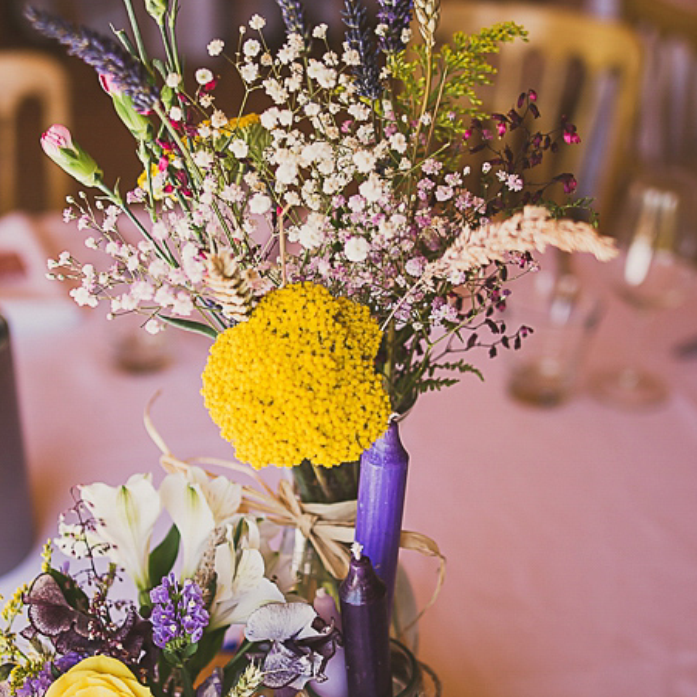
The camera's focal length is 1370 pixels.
At what distance from the camera does the raffia bow at (299, 512) appear? Answer in a sentence.
Answer: The depth is 61.1 cm.
